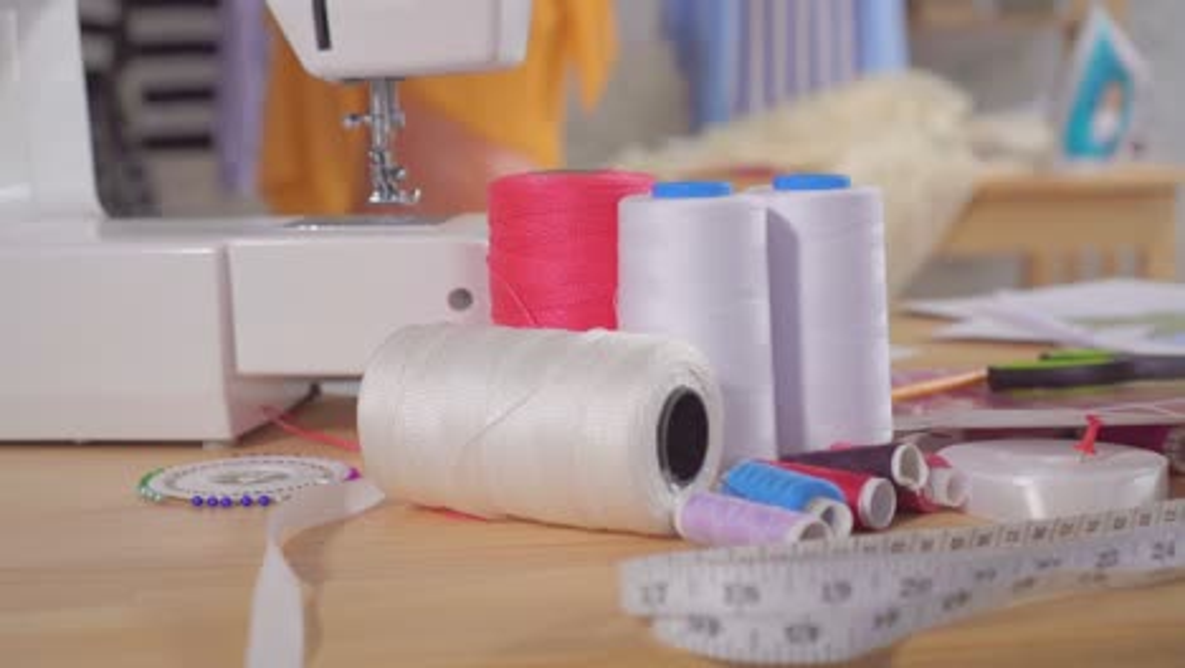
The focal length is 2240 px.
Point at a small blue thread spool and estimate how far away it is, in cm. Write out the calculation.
Pixel: (791, 492)
Endpoints: (725, 474), (852, 517)
Size in the image = √((852 − 725)² + (517 − 474)²) = 134 px
True size ≈ 4.2 cm
Depth = focal length × true size / size in the image = 2240 × 4.2 / 134 = 70.2 cm
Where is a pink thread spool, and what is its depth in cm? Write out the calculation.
Pixel: (558, 246)
Endpoints: (532, 325), (581, 173)
Size in the image = √((581 − 532)² + (325 − 173)²) = 160 px
True size ≈ 5.7 cm
Depth = focal length × true size / size in the image = 2240 × 5.7 / 160 = 79.8 cm
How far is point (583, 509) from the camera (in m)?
0.718
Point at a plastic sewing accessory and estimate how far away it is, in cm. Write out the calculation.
Pixel: (241, 479)
Endpoints: (140, 489), (355, 471)
Size in the image = √((355 − 140)² + (489 − 471)²) = 216 px
True size ≈ 7.8 cm
Depth = focal length × true size / size in the image = 2240 × 7.8 / 216 = 80.9 cm
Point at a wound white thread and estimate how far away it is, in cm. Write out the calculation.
Pixel: (540, 423)
Endpoints: (358, 413), (720, 436)
Size in the image = √((720 − 358)² + (436 − 413)²) = 363 px
True size ≈ 11.7 cm
Depth = focal length × true size / size in the image = 2240 × 11.7 / 363 = 72.2 cm
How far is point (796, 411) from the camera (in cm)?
79.0
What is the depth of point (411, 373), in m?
0.747
